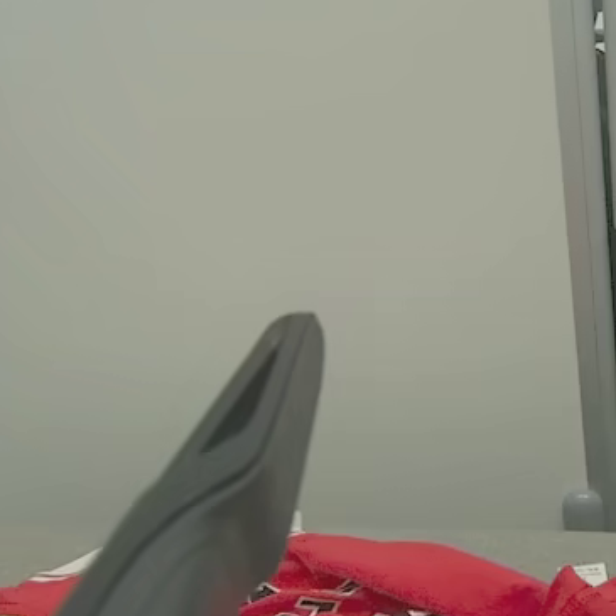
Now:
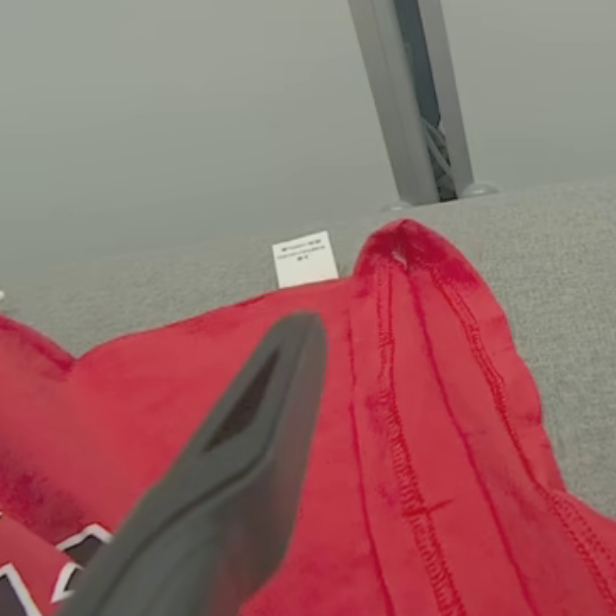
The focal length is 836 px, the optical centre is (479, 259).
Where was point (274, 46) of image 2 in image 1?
[499, 336]
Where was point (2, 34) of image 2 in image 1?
[273, 295]
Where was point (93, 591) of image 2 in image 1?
on the gripper
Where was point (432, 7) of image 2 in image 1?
out of view
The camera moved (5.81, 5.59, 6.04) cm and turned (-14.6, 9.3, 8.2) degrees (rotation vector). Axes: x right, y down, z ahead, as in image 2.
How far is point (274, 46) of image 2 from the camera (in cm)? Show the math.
In image 1: (499, 336)
Lens distortion: small
Corrected for the turn = (499, 336) rotated by (14.6, -9.3, -8.2) degrees = (357, 128)
Parallax in x = 357 - 274 = 83 px
Pixels from centre = 357 - 479 = -122 px
Depth = (focal length × move right - pixels from centre × move ahead) / parallax = (836 × 5.81 - (-122) × 6.04) / 83 = (4857.16 - (-736.88)) / 83 = 5594.04 / 83 = 67.4 cm
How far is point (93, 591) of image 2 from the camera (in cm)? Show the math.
In image 1: it moves with the camera, so can't triangulate
Depth by eye ≈ 6.6 cm
